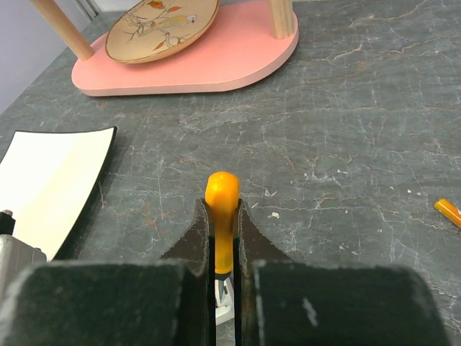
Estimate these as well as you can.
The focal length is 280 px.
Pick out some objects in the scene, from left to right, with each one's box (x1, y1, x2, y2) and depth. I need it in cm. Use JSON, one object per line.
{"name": "white board", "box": [0, 128, 117, 261], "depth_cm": 38.2}
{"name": "white board", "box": [0, 0, 91, 115], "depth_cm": 62.2}
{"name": "orange handle", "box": [30, 0, 94, 61], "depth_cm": 42.7}
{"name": "decorative bird plate", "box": [106, 0, 219, 63], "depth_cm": 45.4}
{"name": "orange handle", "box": [205, 172, 239, 274], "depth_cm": 12.7}
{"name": "white plastic part", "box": [215, 278, 235, 326], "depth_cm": 22.3}
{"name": "orange handle", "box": [434, 198, 461, 228], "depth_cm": 21.6}

